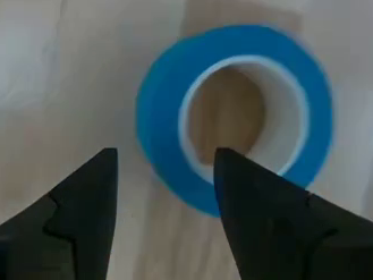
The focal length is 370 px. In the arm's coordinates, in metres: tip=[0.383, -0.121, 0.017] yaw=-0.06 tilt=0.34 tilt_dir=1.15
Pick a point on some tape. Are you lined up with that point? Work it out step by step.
Tape: pixel (235, 114)
Spot straight below the gripper: (167, 160)
Gap right in the image ≈ 0.032 m
Gap up in the image ≈ 0.012 m
Image right, in the arm's axes = (cos(yaw), sin(yaw)) = (cos(-0.06), sin(-0.06)) = (0.998, -0.060)
Image up, in the arm's axes = (-sin(yaw), cos(yaw)) = (0.060, 0.998)
Move = gap right × image right + gap up × image up = 0.032 × (0.998, -0.060) + 0.012 × (0.060, 0.998) = (0.033, 0.010) m
Target = tip + move = (0.383, -0.121) + (0.033, 0.010) = (0.416, -0.111) m
Length of the move = √(0.033² + 0.010²) = 0.034 m
Lined up (within 0.02 m)? 0.034 ≥ 0.02, so no
